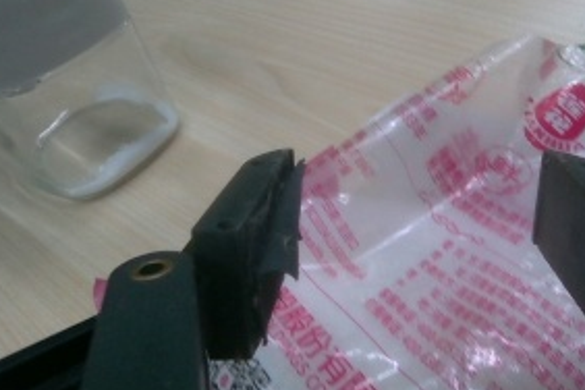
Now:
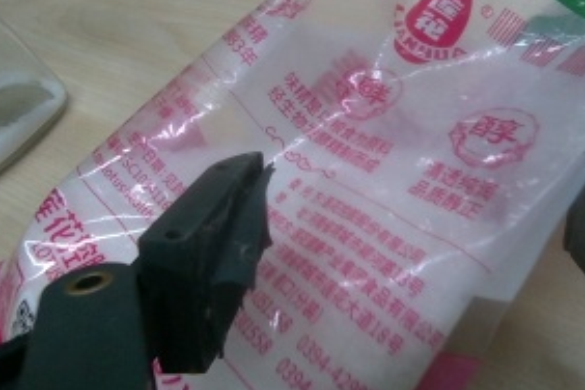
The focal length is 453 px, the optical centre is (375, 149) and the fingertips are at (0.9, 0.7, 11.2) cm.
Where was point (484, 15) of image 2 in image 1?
out of view
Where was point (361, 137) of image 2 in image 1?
[501, 211]
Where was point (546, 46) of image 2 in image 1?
out of view
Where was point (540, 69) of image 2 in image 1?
out of view
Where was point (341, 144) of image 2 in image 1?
[483, 214]
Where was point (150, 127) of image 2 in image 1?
[330, 181]
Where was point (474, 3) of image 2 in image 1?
out of view
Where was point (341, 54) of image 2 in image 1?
[482, 134]
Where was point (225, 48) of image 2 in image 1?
[399, 122]
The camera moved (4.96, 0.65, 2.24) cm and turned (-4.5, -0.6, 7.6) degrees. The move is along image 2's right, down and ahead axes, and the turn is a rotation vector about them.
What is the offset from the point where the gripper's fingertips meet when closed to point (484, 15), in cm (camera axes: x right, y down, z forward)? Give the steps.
Match in image 1: out of view, so can't triangulate
Depth ≈ 14.5 cm
Right of the camera = (x − centre x) × depth ÷ focal length = (484 − 375) × 14.5 ÷ 453 = 3.5 cm
Down from the camera = (y − centre y) × depth ÷ focal length = (15 − 149) × 14.5 ÷ 453 = -4.3 cm
From the fingertips = (right, down, depth) − fingertips = (3.5, -4.3, 14.5) − (0.9, 0.7, 11.2) = (2.6, -5.0, 3.3) cm
Between the fingers? no
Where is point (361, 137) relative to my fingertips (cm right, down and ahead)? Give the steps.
Match in image 1: (501, 211)
Lens distortion: small
With the camera's turn undone = (501, 211) rotated by (4.5, 0.6, -7.6) degrees = (510, 158)
Shift in x = 510 − 361 = 149 px
Pixels from centre = 510 − 375 = 135 px
Depth = (focal length × move right − pixels from centre × move ahead) ÷ shift = (453 × 4.96 − 135 × 2.24) ÷ 149 = (2246.88 − 302.4) ÷ 149 = 1944.48 ÷ 149 = 13.1 cm
Right of the camera = (x − centre x) × depth ÷ focal length = (361 − 375) × 13.1 ÷ 453 = -0.4 cm
Down from the camera = (y − centre y) × depth ÷ focal length = (137 − 149) × 13.1 ÷ 453 = -0.3 cm
From the fingertips = (right, down, depth) − fingertips = (-0.4, -0.3, 13.1) − (0.9, 0.7, 11.2) = (-1.3, -1.0, 1.9) cm
Between the fingers? no
